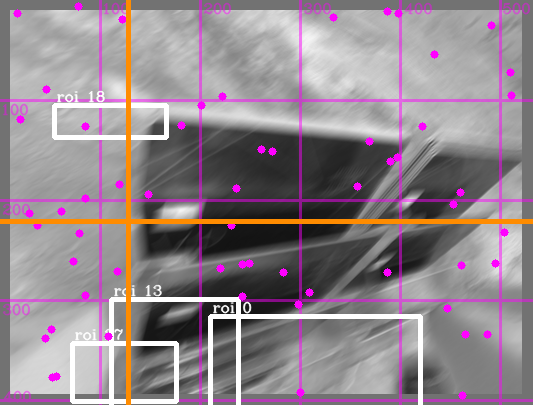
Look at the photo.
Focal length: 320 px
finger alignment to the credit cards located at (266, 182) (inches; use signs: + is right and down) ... -0.1, -1.4
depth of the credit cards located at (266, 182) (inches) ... 3.7
